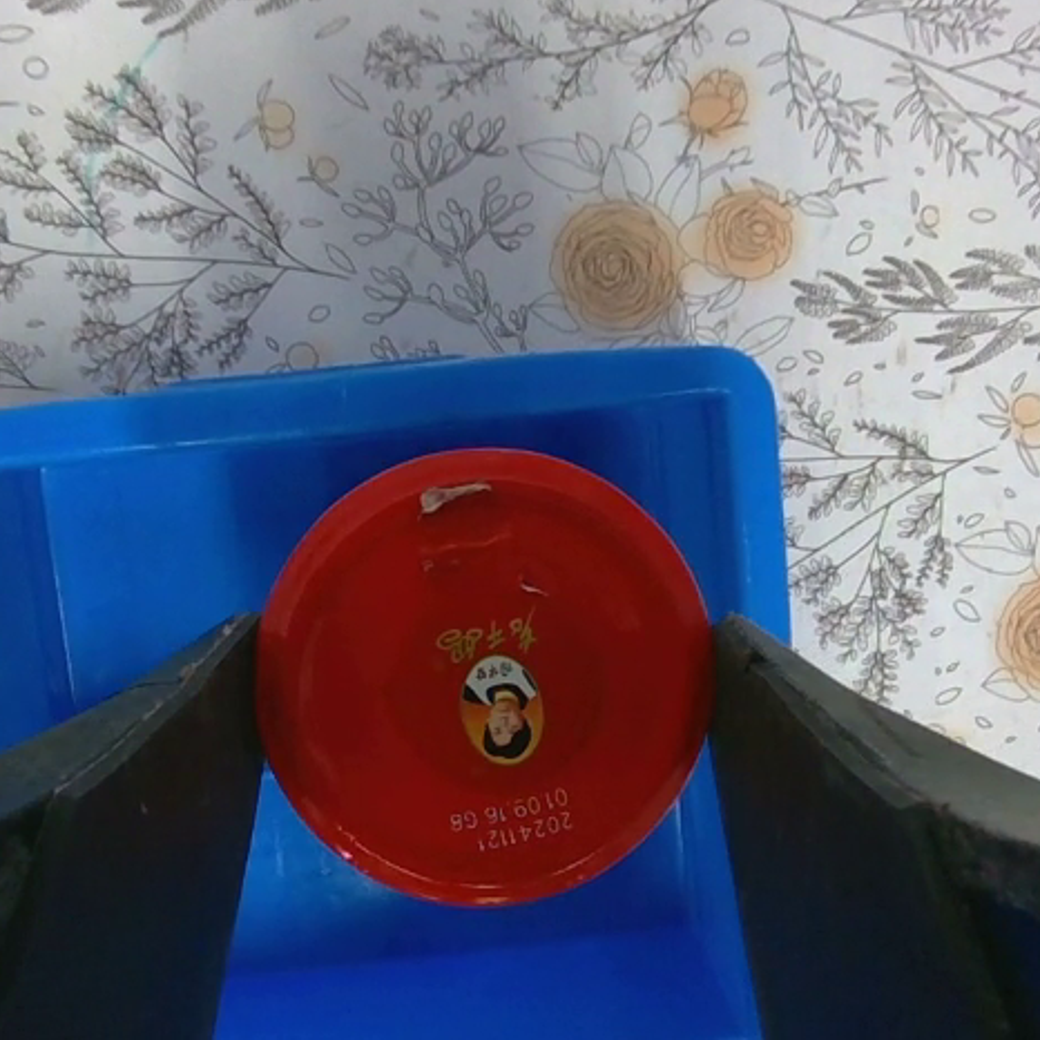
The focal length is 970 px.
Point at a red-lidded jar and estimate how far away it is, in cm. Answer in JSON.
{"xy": [487, 681], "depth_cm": 13.6}
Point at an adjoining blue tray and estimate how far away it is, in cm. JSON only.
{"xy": [72, 527], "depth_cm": 28.3}
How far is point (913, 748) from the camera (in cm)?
9.0
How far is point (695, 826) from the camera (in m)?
0.289
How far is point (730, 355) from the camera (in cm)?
20.7
